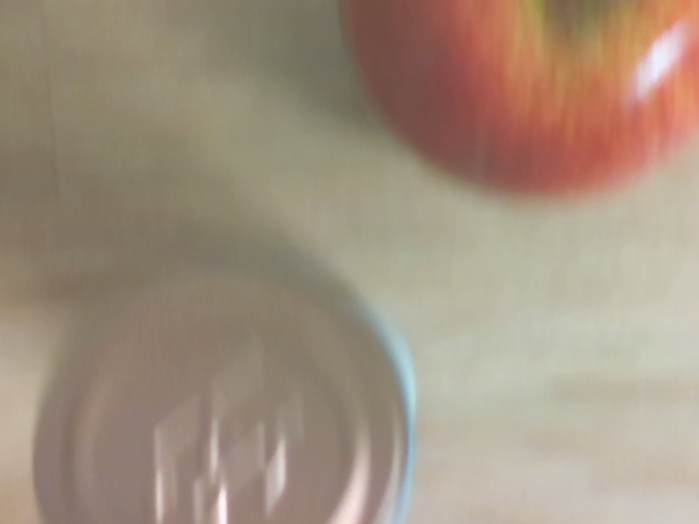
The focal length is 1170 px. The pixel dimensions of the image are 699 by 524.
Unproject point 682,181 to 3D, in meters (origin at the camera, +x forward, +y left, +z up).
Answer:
(0.254, -0.073, 0.018)

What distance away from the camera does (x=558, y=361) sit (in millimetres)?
255

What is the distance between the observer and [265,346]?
16.1 cm

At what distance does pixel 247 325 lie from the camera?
0.161 meters

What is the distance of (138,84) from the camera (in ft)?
0.857

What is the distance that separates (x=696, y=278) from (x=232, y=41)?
11.4 centimetres

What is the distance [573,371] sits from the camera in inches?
10.04

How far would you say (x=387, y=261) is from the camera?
10.14 inches

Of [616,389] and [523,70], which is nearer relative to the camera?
[523,70]

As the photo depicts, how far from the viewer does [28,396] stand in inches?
10.32

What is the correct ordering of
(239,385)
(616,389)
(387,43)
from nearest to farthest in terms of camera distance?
(239,385)
(387,43)
(616,389)

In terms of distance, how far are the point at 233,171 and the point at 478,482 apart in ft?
0.281

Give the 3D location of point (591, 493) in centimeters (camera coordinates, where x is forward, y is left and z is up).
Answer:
(25.5, -5.2, -5.0)

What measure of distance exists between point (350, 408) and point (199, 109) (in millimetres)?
117

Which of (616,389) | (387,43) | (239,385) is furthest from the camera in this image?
(616,389)

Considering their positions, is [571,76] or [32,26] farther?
[32,26]

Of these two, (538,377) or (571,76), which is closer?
(571,76)

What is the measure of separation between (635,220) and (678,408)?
0.042 meters

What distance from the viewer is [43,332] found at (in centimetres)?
26.2

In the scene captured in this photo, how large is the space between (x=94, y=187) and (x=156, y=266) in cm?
2.2

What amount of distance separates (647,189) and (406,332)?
61mm

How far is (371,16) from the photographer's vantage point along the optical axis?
0.203 meters

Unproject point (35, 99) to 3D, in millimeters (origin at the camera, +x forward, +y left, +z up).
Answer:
(263, 68, 36)
